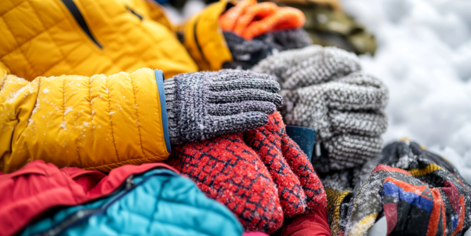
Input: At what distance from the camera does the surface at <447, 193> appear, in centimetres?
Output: From where the picture was taken, the surface at <447, 193> is about 35.8 cm away.
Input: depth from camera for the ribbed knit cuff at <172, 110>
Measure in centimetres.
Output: The estimated depth of the ribbed knit cuff at <172, 110> from the camera is 36.9 cm.
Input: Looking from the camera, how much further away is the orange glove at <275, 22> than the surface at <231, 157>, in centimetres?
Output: Relative to the camera, the orange glove at <275, 22> is deeper than the surface at <231, 157> by 19.1 cm.
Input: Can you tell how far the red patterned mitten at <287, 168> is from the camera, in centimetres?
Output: The red patterned mitten at <287, 168> sits 36.9 cm from the camera.
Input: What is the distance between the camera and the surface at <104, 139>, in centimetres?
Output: The image puts the surface at <104, 139> at a depth of 34.8 cm.
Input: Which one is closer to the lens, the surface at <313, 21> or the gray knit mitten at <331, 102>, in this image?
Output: From the camera's viewpoint, the closer of the surface at <313, 21> and the gray knit mitten at <331, 102> is the gray knit mitten at <331, 102>.
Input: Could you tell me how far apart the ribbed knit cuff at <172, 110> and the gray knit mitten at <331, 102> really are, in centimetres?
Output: Taking depth into account, the ribbed knit cuff at <172, 110> and the gray knit mitten at <331, 102> are 21.3 cm apart.
